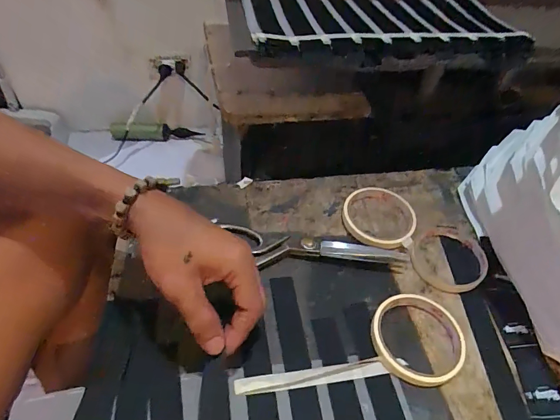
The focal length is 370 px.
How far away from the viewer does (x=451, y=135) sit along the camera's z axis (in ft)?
2.049

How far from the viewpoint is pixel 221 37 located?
0.781m

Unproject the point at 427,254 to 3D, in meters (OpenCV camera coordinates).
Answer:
(0.175, 0.054, 0.444)

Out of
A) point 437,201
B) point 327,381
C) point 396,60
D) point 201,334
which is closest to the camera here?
point 201,334

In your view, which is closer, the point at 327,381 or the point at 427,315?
the point at 327,381

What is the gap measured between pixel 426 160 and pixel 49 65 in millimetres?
1072

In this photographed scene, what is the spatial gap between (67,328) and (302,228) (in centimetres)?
27.6

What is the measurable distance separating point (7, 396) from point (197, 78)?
0.806m

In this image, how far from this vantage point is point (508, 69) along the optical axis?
515mm

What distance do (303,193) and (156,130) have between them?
79.9 centimetres

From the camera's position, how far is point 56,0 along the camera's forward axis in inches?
37.34

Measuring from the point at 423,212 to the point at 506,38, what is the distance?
9.50 inches

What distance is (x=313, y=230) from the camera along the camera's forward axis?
457mm

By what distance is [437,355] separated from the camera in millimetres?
368

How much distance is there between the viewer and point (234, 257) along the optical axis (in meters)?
0.287

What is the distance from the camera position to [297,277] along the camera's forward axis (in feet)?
1.327

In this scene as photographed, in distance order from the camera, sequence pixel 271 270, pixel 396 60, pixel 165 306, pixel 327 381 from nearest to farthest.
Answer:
pixel 327 381, pixel 165 306, pixel 271 270, pixel 396 60

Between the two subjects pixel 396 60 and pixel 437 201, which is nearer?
pixel 396 60

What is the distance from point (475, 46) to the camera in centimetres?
46.8

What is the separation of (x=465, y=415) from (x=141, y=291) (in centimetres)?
32.6

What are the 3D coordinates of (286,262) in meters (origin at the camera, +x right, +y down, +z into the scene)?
(0.007, 0.058, 0.413)

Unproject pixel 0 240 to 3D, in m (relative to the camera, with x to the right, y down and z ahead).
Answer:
(-0.254, 0.028, 0.339)

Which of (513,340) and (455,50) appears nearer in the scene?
(513,340)
